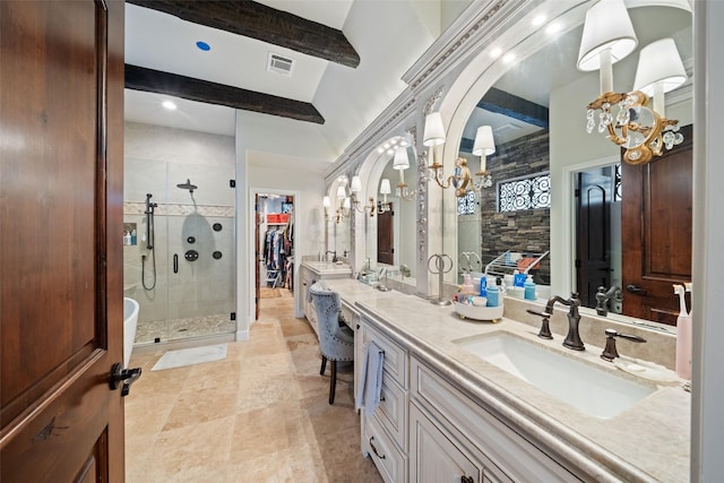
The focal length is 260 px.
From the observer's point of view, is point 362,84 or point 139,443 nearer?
point 139,443

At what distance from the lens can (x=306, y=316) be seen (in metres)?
4.21

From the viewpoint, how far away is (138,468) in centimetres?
159

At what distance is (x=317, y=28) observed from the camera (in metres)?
2.33

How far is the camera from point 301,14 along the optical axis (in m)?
2.26

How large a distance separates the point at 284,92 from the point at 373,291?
9.27 ft

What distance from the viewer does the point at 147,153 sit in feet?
12.1

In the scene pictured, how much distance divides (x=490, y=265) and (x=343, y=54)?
7.42 ft

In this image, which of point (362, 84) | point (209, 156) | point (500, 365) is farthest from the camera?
point (209, 156)

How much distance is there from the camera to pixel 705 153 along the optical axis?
36 cm

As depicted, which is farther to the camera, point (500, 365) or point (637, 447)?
point (500, 365)

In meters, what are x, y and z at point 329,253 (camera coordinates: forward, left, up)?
(4.48, 0.55, -0.21)

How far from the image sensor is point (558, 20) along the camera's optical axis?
1.25m

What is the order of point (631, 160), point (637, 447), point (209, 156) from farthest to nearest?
point (209, 156) → point (631, 160) → point (637, 447)

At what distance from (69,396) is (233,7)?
266 centimetres

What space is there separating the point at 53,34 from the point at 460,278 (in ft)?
6.89

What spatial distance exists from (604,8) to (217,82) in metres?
3.62

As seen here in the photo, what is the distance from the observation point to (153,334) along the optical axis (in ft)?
11.3

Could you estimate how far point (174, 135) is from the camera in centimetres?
379

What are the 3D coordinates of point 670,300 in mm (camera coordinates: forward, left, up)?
(1032, -1215, -232)

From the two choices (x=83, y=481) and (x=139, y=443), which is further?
(x=139, y=443)

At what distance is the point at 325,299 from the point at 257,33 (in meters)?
2.27

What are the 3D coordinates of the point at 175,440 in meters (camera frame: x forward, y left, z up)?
(1.81, 1.29, -1.38)
